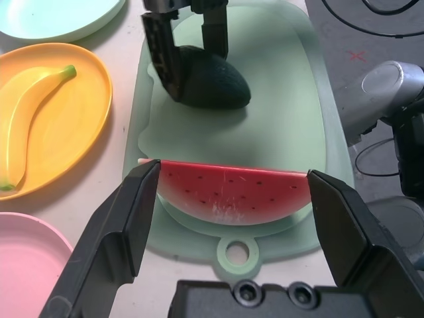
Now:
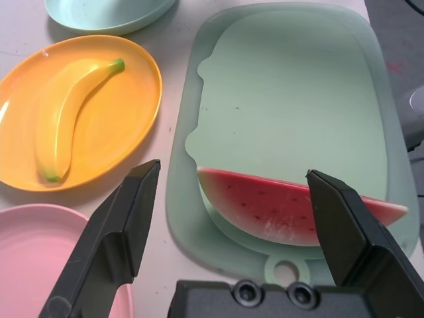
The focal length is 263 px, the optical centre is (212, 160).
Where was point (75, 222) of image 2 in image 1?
[34, 228]
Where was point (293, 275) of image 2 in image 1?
[245, 253]
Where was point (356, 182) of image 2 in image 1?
[298, 162]
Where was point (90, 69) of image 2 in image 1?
[40, 77]
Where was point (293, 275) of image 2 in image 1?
[245, 254]
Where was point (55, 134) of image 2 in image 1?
[6, 143]
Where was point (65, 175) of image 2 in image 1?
[20, 183]
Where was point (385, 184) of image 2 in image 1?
[324, 161]
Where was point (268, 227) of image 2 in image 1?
[215, 210]
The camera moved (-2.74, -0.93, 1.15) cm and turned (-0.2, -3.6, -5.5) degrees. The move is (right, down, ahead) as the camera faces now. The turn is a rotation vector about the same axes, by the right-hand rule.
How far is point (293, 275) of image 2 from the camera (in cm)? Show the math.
In image 1: (245, 253)
Lens distortion: small
With the camera's turn undone = (245, 253) rotated by (0.2, 3.6, 5.5) degrees = (253, 256)
Disparity in x = 253 − 293 = -40 px
Pixels from centre = 253 − 212 = 41 px
Depth = (focal length × move right − pixels from centre × move ahead) / disparity = (263 × (-2.74) − 41 × 1.15) / (-40) = (-720.62 − 47.15) / (-40) = -767.77 / (-40) = 19.2 cm
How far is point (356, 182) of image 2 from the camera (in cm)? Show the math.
In image 1: (298, 162)
Lens distortion: small
With the camera's turn undone = (298, 162) rotated by (0.2, 3.6, 5.5) degrees = (316, 170)
Disparity in x = 316 − 356 = -40 px
Pixels from centre = 316 − 212 = 104 px
Depth = (focal length × move right − pixels from centre × move ahead) / disparity = (263 × (-2.74) − 104 × 1.15) / (-40) = (-720.62 − 119.6) / (-40) = -840.22 / (-40) = 21.0 cm
